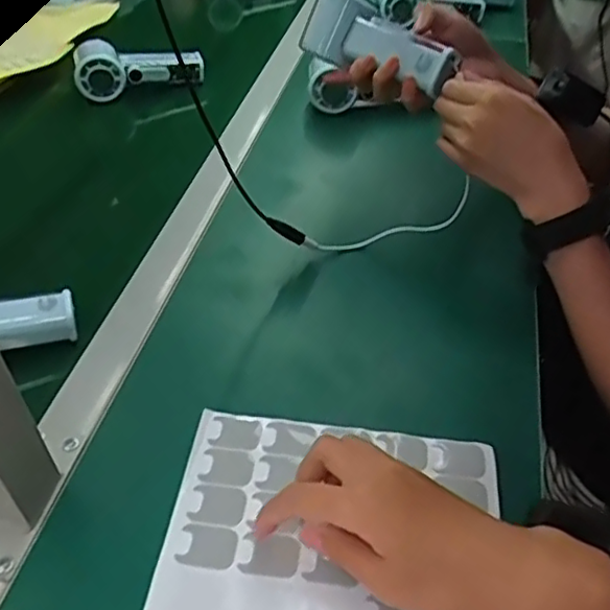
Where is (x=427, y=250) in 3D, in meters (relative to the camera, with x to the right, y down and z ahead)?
(0.104, -0.046, 0.547)

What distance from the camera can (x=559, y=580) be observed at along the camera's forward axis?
0.301 meters

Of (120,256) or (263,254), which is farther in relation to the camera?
(120,256)

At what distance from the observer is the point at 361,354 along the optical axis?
501 millimetres

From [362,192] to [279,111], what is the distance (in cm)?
15.4

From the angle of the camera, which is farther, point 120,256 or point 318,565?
point 120,256

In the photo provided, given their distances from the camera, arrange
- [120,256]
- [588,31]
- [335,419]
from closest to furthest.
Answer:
[335,419], [120,256], [588,31]

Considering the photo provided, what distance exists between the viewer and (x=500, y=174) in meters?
0.489

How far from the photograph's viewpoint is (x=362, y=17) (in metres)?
0.553

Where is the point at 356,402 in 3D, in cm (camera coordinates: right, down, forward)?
(3.7, 7.1, 47.0)

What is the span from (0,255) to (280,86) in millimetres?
355

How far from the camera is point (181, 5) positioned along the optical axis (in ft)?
4.749

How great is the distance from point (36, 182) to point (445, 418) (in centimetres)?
48.2

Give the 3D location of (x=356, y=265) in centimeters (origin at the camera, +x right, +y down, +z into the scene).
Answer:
(4.5, -3.4, 56.2)

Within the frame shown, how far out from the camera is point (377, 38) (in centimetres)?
54.1

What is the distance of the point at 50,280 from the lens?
62.2 cm

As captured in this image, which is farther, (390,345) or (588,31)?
(588,31)

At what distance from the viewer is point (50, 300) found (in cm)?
49.8

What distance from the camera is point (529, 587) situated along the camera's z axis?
0.301 m

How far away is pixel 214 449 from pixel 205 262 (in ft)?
0.604

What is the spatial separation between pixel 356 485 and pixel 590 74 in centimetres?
113.7

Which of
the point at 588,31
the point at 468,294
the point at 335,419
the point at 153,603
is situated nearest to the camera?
the point at 153,603

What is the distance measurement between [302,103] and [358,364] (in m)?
0.369
